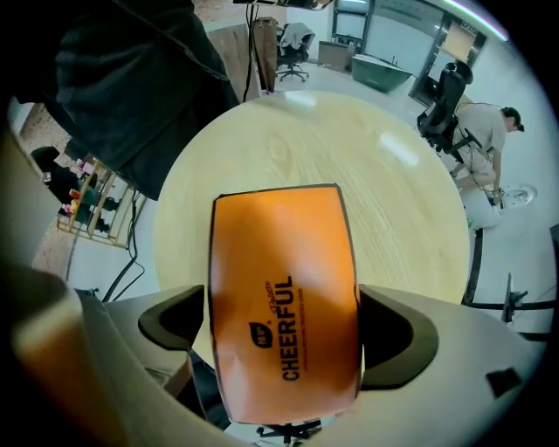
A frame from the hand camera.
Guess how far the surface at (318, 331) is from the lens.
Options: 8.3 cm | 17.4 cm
8.3 cm
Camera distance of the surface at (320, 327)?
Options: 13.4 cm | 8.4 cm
8.4 cm
